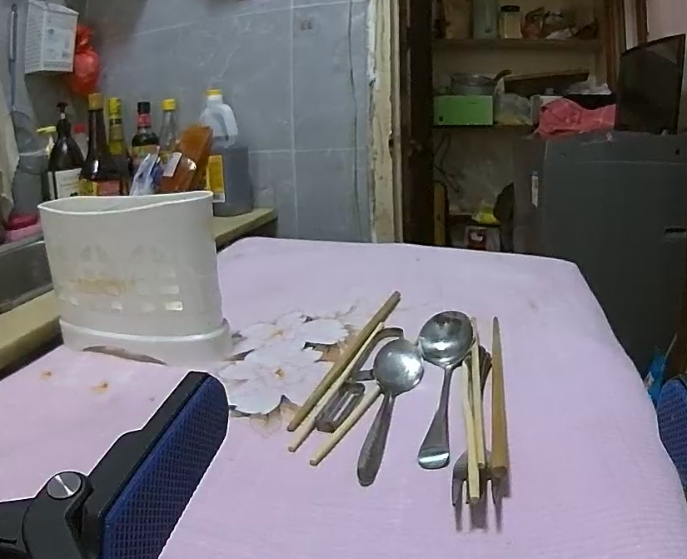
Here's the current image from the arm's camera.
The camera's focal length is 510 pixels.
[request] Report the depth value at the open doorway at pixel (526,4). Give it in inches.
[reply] 75.9in
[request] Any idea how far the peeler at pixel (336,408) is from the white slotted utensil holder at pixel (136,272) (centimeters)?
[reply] 19.0cm
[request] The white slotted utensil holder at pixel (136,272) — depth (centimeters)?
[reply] 38.4cm
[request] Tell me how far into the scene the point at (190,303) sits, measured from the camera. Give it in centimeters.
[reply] 39.5cm
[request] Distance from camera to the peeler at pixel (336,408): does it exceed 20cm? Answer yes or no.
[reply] Yes
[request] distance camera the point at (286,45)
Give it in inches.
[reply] 37.9in
